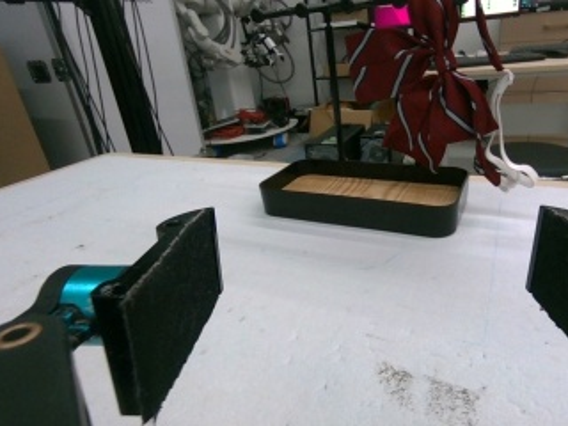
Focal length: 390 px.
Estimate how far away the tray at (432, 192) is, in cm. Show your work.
True span ≈ 19.2 cm
Opposite edges: (261, 192), (463, 203)
Span in pixels = √((463 - 261)² + (203 - 192)²) = 202 px
Distance from the camera = focal length · true span / span in pixels = 390 · 19.2 / 202 = 37.1 cm
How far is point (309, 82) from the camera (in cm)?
326.8
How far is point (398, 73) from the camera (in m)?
0.330
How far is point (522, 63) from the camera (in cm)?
138.4
